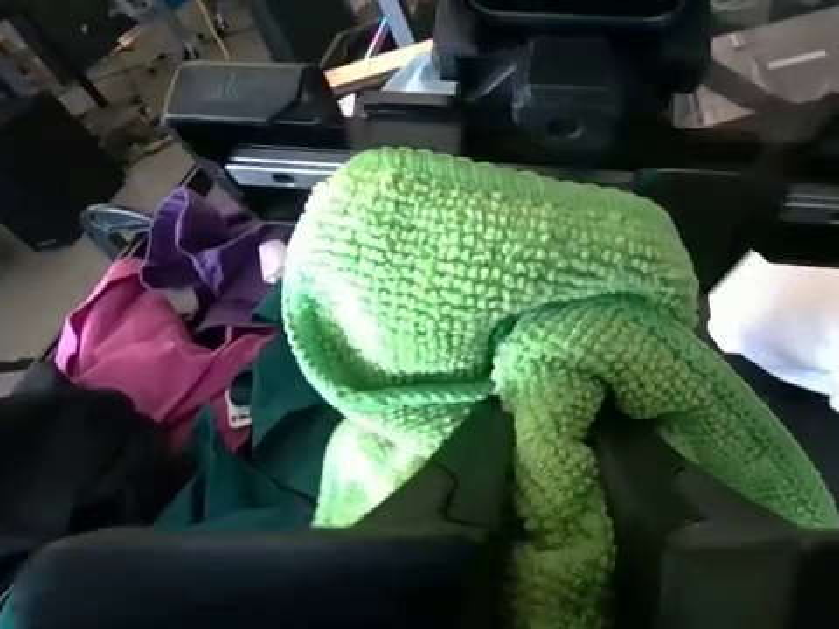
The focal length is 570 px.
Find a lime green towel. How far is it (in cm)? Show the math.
Pixel: (486, 280)
Edge pixels: (419, 150), (606, 587)
Size in the image = √((606 − 419)² + (587 − 150)²) = 475 px
True size ≈ 7.3 cm
Distance from the camera = focal length × true size ÷ size in the image = 570 × 7.3 ÷ 475 = 8.8 cm
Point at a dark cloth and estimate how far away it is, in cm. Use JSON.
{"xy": [56, 465], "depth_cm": 27.2}
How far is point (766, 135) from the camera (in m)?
0.12
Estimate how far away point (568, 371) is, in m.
0.09
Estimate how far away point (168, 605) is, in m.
0.04
